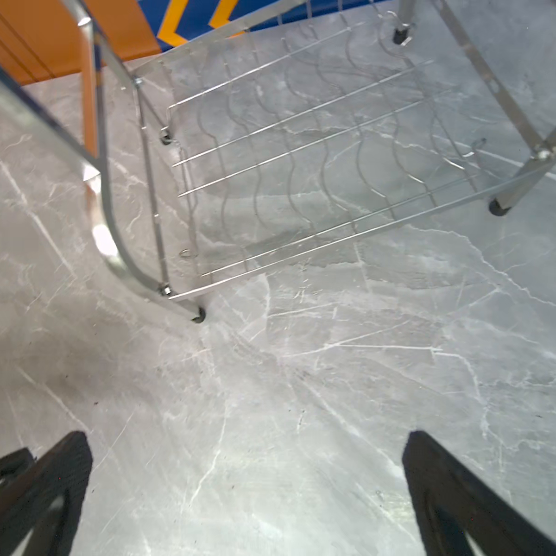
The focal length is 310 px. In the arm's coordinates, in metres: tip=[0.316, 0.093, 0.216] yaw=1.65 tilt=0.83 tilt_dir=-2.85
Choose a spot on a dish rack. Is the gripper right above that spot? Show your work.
Dish rack: at (303, 140)
Where the gripper would land: (304, 410)
Offset right in the image ≈ 0.013 m
Offset up in the image ≈ 0.276 m
Image right, in the arm's axes = (cos(yaw), sin(yaw)) = (cos(1.65), sin(1.65)) = (-0.079, 0.997)
Image up, in the arm's axes = (-sin(yaw), cos(yaw)) = (-0.997, -0.079)
Move = offset right × image right + offset up × image up = 0.013 × (-0.079, 0.997) + 0.276 × (-0.997, -0.079) = (-0.276, -0.009) m
New position = tip + move = (0.316, 0.093) + (-0.276, -0.009) = (0.040, 0.084) m
Length of the move = √((-0.276)² + (-0.009)²) = 0.276 m
Lined up (within 0.02 m)? 0.276 ≥ 0.02, so no
